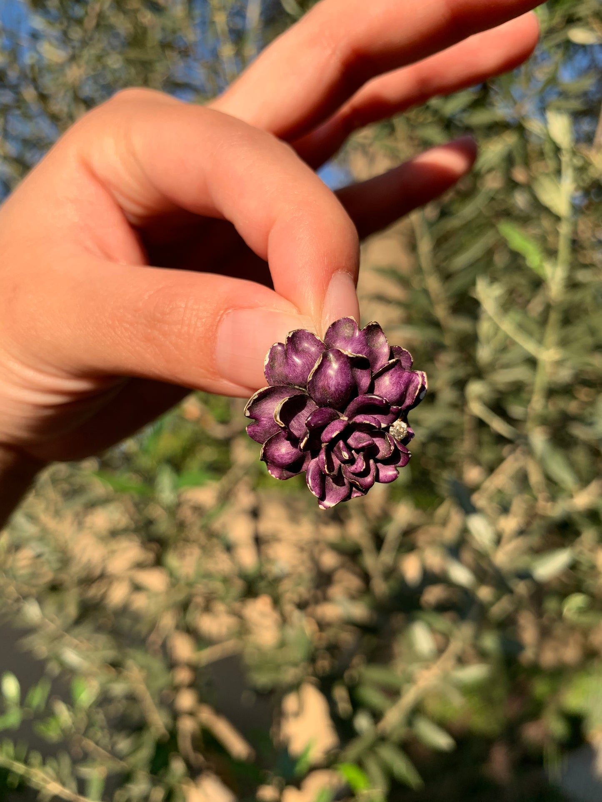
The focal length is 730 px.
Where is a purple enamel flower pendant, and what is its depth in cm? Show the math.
Pixel: (336, 409)
Endpoints: (307, 486), (373, 324)
Span in pixels = √((373 - 307)² + (486 - 324)²) = 175 px
Physical span ≈ 3.1 cm
Depth = focal length · physical span / span in pixels = 730 · 3.1 / 175 = 12.9 cm
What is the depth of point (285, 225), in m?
0.144
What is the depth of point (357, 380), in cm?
12.7
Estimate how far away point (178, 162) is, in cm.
17.5
